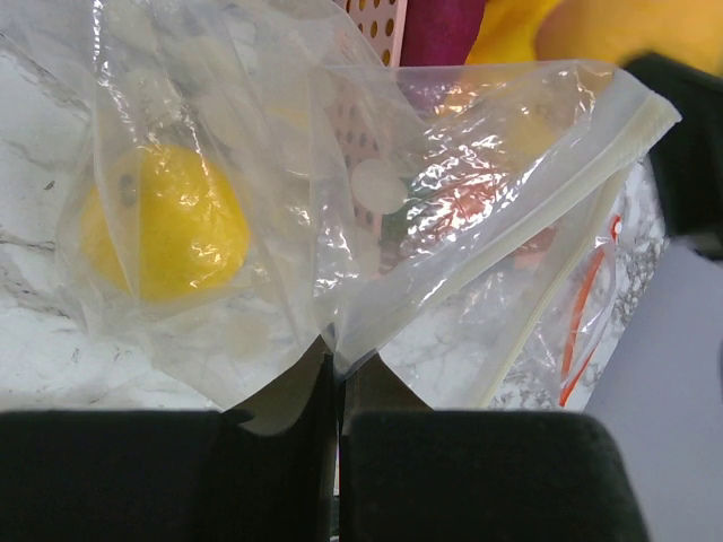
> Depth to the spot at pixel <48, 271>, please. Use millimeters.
The spot at pixel <48, 271> sits about 245 mm away.
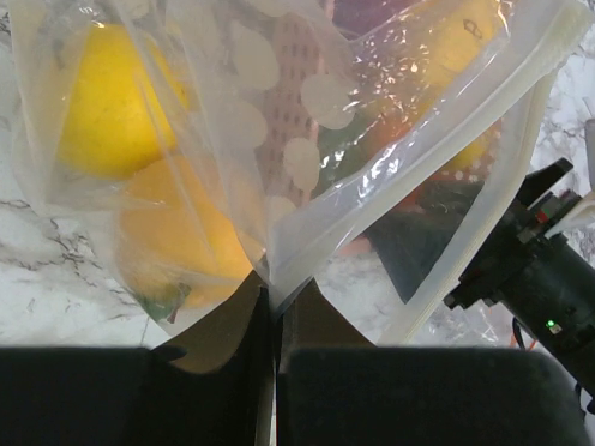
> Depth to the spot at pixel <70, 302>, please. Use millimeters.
The spot at pixel <70, 302> sits about 331 mm away.
